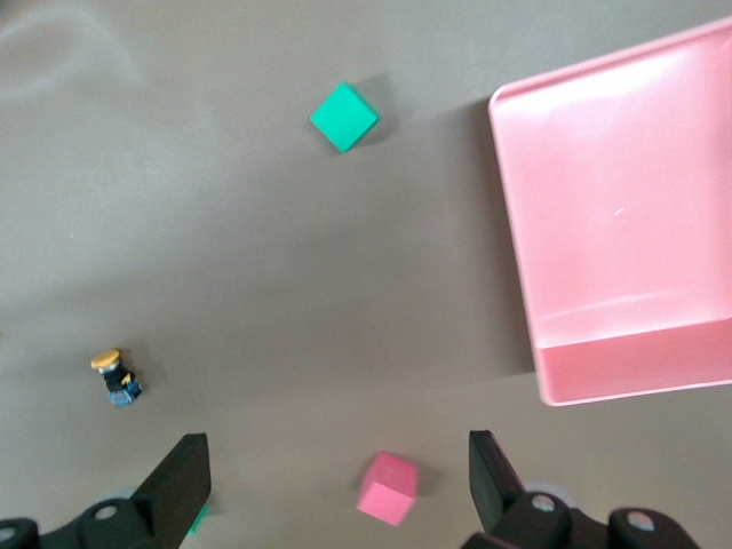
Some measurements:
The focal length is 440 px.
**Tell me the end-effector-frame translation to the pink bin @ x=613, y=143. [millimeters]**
265 to the right, 162 up, 305 forward

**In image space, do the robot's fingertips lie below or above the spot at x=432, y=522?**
above

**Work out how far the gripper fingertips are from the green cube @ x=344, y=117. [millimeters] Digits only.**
352

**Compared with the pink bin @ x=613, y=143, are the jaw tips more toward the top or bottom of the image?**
bottom

